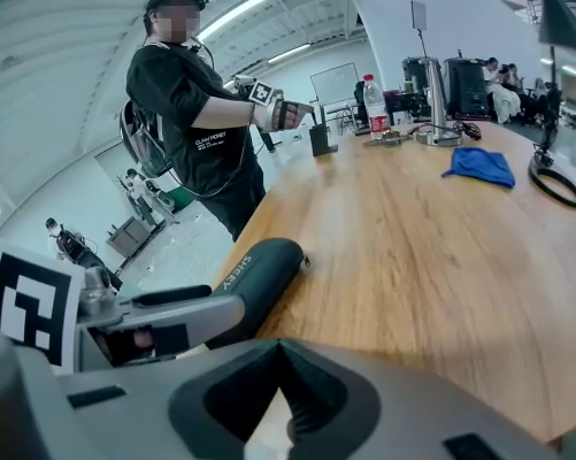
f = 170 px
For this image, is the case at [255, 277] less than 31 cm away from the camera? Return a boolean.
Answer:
True
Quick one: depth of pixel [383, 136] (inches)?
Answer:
19.7 in.
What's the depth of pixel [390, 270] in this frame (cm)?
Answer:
18.5 cm.
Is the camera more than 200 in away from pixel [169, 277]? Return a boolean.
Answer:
False
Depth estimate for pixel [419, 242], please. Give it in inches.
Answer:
7.8 in.
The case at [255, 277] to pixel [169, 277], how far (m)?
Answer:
2.309 m.
